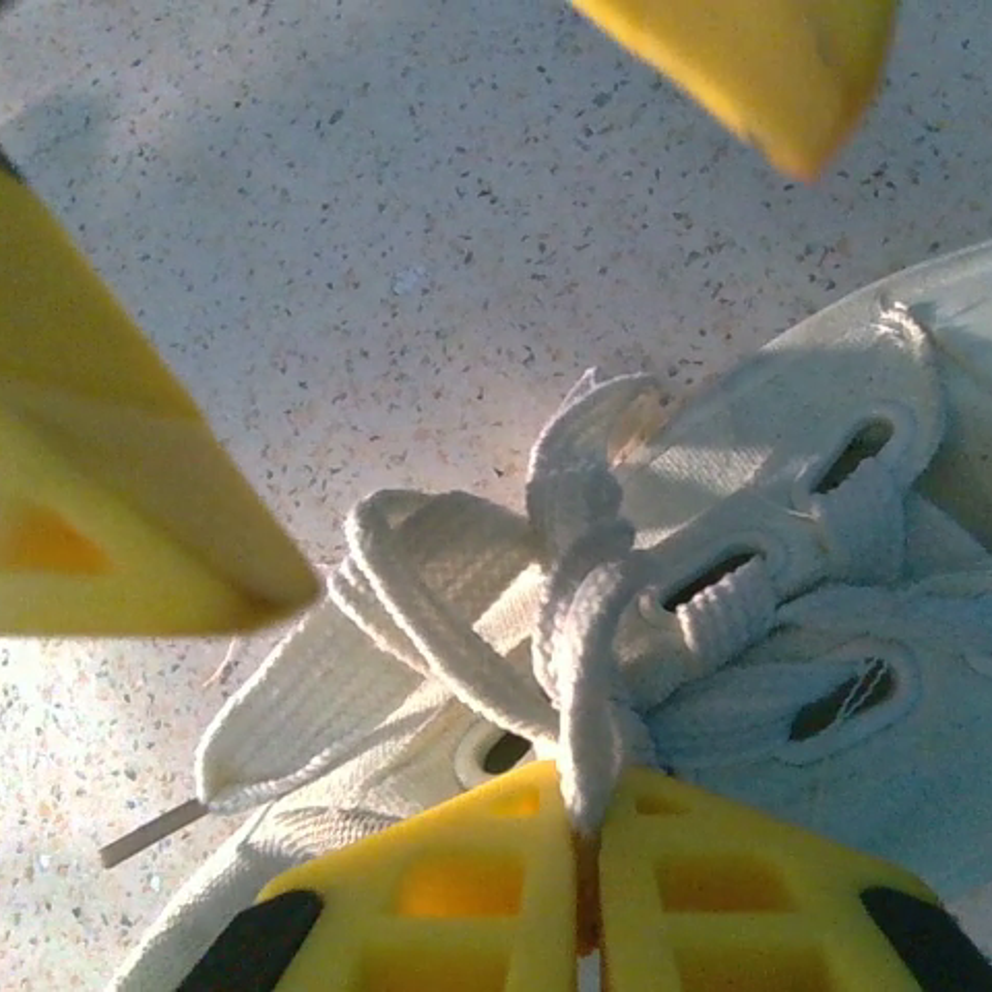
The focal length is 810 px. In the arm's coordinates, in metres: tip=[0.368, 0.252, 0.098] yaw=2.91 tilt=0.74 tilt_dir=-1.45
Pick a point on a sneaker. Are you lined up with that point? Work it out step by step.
Sneaker: pixel (900, 573)
Spot straight below the gripper: (706, 753)
Error right in the picture ~ 0.037 m
Error up in the picture ~ 0.028 m
Picture right, in the arm's axes = (cos(yaw), sin(yaw)) = (cos(2.91), sin(2.91)) = (-0.973, 0.230)
Picture up, in the arm's axes = (-sin(yaw), cos(yaw)) = (-0.230, -0.973)
Move = error right * picture right + error up * picture up = 0.037 * (-0.973, 0.230) + 0.028 * (-0.230, -0.973) = (-0.042, -0.019) m
New position = tip + move = (0.368, 0.252) + (-0.042, -0.019) = (0.326, 0.233) m
Length of the move = sqrt((-0.042)**2 + (-0.019)**2) = 0.046 m
Lined up (within 0.02 m)? 0.046 >= 0.02, so no
